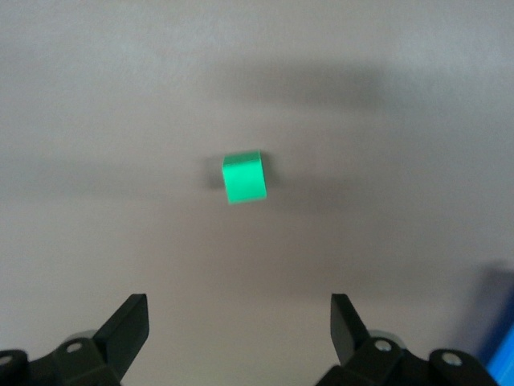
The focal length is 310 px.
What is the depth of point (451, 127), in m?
0.292
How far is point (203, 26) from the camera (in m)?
0.252
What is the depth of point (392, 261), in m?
0.352
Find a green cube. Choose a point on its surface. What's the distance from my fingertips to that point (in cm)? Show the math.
Where the fingertips would meet: at (239, 314), depth ≈ 16.4 cm
Green cube: at (243, 178), depth ≈ 27.0 cm
Forward = object depth - fingertip depth = 27.0 - 16.4 = 10.6 cm
Right of the fingertips ≈ -0.3 cm
Down from the fingertips ≈ -7.8 cm
Total distance = √(forward² + right² + down²) = √(10.6² + (-0.3)² + (-7.8)²) = 13.2 cm
